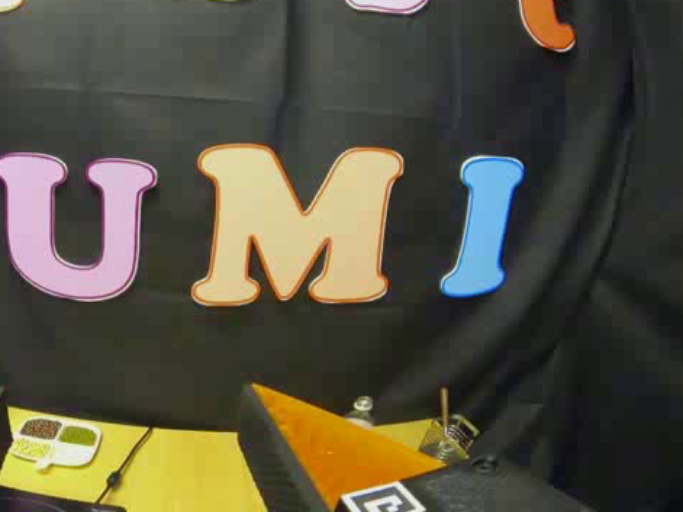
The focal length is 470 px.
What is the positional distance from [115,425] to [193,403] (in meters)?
0.165

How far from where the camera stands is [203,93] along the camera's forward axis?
721 mm

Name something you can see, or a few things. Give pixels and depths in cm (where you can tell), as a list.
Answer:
- small divided dish (55, 440): 67.2 cm
- cable (118, 473)

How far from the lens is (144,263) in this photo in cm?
76.3

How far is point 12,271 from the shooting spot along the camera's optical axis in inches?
27.59

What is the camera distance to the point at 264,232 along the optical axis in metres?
0.798

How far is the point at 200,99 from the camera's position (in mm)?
721

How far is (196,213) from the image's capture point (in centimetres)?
76.5

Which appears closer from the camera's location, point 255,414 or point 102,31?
point 255,414

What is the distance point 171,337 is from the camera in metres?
0.811

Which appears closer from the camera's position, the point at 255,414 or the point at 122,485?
the point at 255,414

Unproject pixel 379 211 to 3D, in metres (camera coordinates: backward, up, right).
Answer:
(-0.843, 0.088, 0.070)

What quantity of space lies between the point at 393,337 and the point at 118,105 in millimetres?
723

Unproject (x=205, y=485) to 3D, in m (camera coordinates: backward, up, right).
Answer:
(-0.696, -0.454, -0.179)

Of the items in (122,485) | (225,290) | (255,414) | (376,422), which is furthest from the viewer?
(376,422)

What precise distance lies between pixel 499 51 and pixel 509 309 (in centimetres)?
59.0

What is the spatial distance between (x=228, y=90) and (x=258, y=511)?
806 millimetres

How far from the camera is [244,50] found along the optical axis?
0.724 meters
